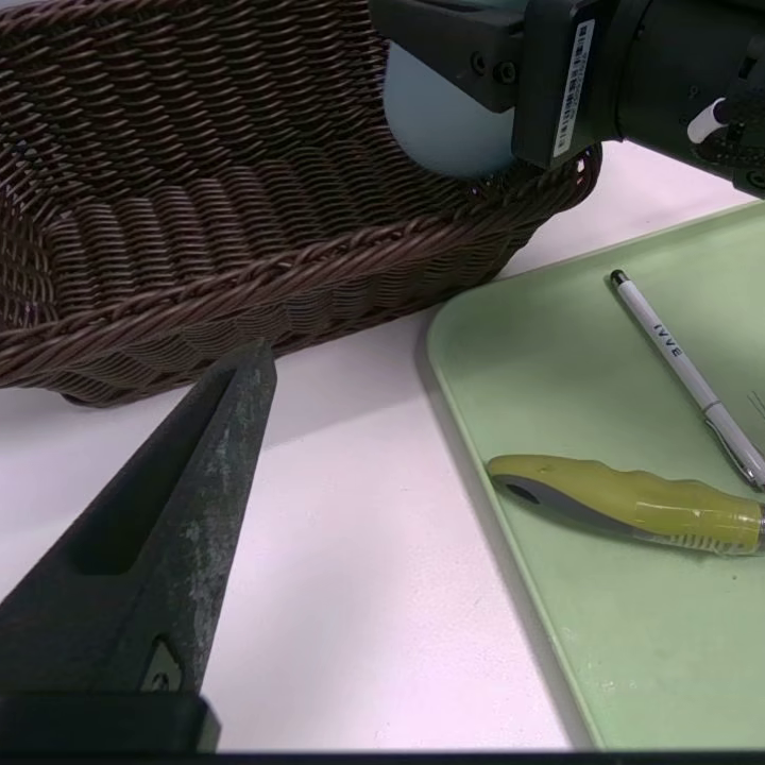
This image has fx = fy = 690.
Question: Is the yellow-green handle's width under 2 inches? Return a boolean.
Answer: true

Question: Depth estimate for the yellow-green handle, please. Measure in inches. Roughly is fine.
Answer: around 11 inches

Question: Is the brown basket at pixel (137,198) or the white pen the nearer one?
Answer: the white pen

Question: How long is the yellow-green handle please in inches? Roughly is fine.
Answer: around 5 inches

